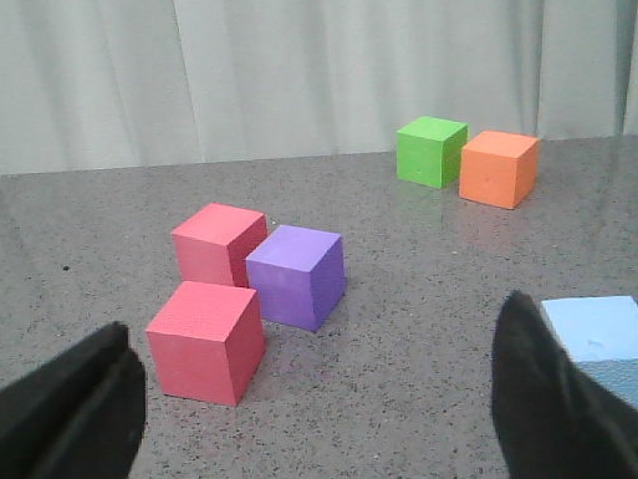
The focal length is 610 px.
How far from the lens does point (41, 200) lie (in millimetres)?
768

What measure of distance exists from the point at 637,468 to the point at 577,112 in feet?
2.541

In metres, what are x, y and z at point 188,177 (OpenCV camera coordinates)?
(-0.168, -0.080, 0.790)

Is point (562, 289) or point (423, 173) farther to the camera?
point (423, 173)

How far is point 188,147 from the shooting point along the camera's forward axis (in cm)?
81.9

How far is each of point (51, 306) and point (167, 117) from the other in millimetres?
321

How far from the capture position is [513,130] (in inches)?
30.94

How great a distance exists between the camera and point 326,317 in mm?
515

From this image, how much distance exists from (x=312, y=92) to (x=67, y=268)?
1.179ft

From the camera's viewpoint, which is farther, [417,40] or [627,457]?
[417,40]

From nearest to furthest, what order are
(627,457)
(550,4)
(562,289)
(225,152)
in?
(627,457), (562,289), (550,4), (225,152)

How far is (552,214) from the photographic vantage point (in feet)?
2.058

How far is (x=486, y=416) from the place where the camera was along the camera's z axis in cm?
41.0

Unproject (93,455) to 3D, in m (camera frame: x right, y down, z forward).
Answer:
(-0.033, 0.031, 0.090)

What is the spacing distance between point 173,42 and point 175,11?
0.122 feet

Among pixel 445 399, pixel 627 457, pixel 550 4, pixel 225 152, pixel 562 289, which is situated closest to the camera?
pixel 627 457

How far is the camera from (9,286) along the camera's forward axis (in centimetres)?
60.5

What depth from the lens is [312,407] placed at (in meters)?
0.432

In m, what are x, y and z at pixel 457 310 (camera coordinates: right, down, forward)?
(0.115, 0.059, 0.508)

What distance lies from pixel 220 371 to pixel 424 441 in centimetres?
14.4

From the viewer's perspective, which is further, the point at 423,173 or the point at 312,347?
the point at 423,173

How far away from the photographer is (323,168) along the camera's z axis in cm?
77.9

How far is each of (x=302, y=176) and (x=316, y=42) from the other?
16.2 centimetres
